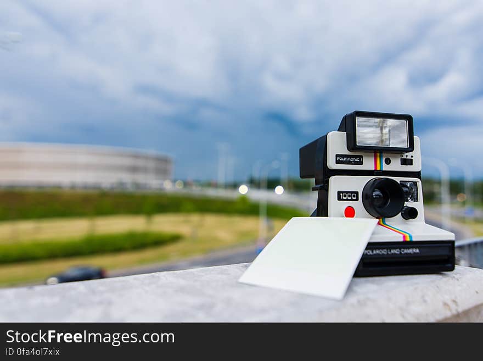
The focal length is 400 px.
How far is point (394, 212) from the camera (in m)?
0.357
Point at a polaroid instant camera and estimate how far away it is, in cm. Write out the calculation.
Position in the image: (378, 192)
Opposite edges: (341, 122), (425, 272)
Apparent size = sqrt((425 - 341)^2 + (272 - 122)^2) = 172 px
Real size ≈ 15.7 cm
Distance from the camera = focal length * real size / apparent size = 400 * 15.7 / 172 = 36.5 cm
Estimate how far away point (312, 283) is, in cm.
28.5
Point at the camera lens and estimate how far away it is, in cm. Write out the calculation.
Position in the image: (383, 198)
Opposite edges: (362, 190), (403, 204)
Apparent size = sqrt((403 - 362)^2 + (204 - 190)^2) = 43 px
Real size ≈ 3.9 cm
Distance from the camera = focal length * real size / apparent size = 400 * 3.9 / 43 = 36.3 cm
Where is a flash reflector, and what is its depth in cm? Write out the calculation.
Position in the image: (378, 132)
Opposite edges: (338, 128), (414, 135)
Apparent size = sqrt((414 - 338)^2 + (135 - 128)^2) = 76 px
Real size ≈ 7.1 cm
Distance from the camera = focal length * real size / apparent size = 400 * 7.1 / 76 = 37.4 cm
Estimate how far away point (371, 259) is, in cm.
32.2
